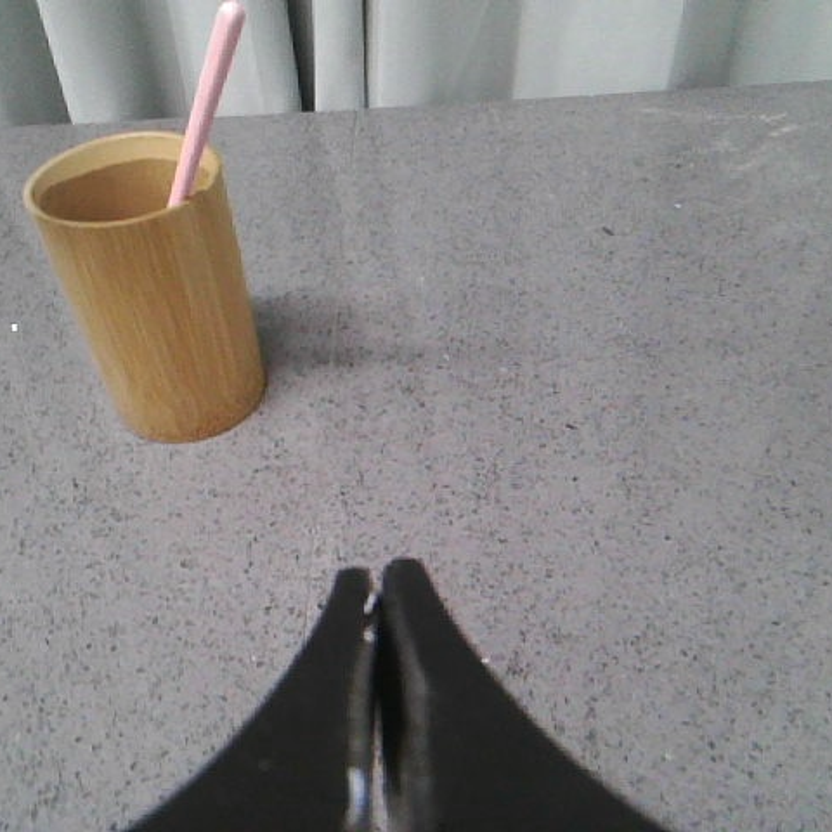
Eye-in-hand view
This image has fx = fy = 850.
<question>Seen from the camera, would moving rightward make the gripper's sideways miss of the wooden cup worse?</question>
<answer>yes</answer>
<question>If I widen the canvas only on the side opposite where the wooden cup lies relative to the gripper, do I extend the right or left edge?</question>
<answer>right</answer>
